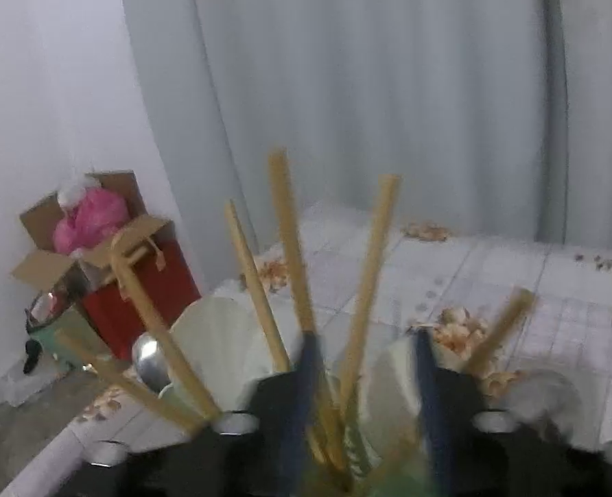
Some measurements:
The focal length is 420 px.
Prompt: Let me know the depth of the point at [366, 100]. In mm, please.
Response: 932 millimetres

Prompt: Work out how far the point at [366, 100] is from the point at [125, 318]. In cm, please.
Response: 87.2 centimetres

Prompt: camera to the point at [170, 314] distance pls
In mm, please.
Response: 1249 millimetres

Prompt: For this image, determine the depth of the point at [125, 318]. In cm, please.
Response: 112.8 centimetres

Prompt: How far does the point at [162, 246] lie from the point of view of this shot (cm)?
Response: 120.2 centimetres

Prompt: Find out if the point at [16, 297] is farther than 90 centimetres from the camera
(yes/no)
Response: yes

